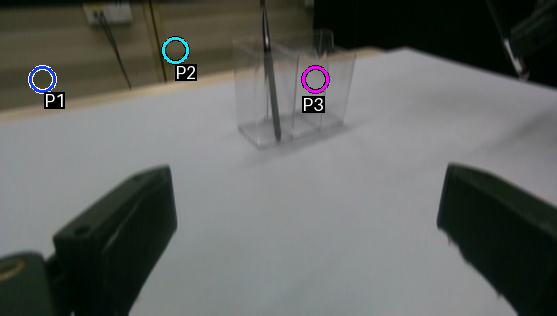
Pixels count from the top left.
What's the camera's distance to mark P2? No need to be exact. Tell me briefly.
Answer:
142 centimetres.
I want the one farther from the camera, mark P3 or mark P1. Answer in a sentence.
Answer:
Mark P1 is the more distant one.
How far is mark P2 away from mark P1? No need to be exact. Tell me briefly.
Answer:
Somewhere around 56 centimetres.
